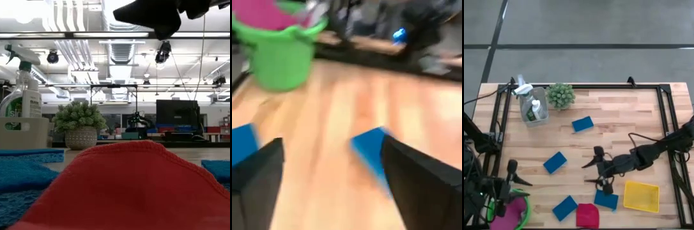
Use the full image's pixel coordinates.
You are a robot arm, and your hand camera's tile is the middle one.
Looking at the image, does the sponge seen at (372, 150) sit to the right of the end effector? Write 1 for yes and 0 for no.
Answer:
1
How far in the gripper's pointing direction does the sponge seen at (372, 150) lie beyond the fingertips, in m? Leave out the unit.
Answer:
0.177
